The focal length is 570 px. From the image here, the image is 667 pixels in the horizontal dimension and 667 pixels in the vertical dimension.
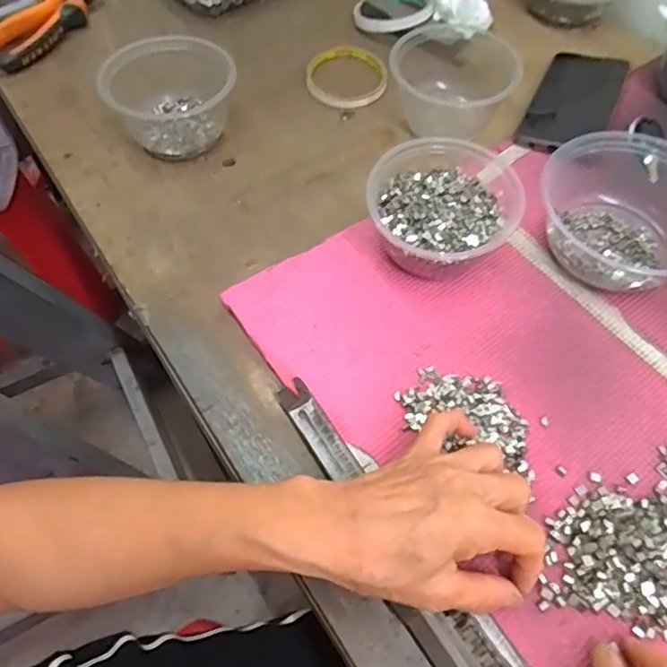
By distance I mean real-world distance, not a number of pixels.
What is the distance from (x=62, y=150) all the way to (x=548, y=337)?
0.460 m

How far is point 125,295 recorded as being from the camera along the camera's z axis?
0.459m

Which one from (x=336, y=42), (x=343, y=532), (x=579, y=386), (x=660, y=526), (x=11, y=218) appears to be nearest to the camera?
(x=343, y=532)

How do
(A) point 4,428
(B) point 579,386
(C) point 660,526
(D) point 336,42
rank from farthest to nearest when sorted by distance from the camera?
(D) point 336,42
(A) point 4,428
(B) point 579,386
(C) point 660,526

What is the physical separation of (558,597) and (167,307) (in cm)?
33.5

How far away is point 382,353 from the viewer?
1.368ft

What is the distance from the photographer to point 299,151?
53.8cm

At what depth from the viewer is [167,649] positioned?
0.505 metres

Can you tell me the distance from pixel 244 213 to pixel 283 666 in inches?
16.37

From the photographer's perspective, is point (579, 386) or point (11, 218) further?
point (11, 218)

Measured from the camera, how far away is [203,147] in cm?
52.7

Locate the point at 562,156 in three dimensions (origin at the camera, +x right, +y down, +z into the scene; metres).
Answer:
(0.177, -0.137, 0.442)

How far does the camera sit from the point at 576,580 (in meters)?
0.336

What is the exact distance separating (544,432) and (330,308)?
0.175m

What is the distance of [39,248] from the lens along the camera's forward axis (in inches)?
48.78

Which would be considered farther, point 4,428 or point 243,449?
point 4,428

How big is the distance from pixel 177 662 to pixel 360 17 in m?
0.667

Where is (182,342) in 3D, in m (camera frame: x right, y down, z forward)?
(-0.115, 0.006, 0.436)

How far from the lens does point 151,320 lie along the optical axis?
445 mm

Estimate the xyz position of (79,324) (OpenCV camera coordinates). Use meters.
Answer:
(-0.390, -0.013, 0.879)

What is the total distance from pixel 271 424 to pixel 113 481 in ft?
0.363

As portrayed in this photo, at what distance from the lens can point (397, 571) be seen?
0.286 meters

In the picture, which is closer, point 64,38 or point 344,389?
point 344,389
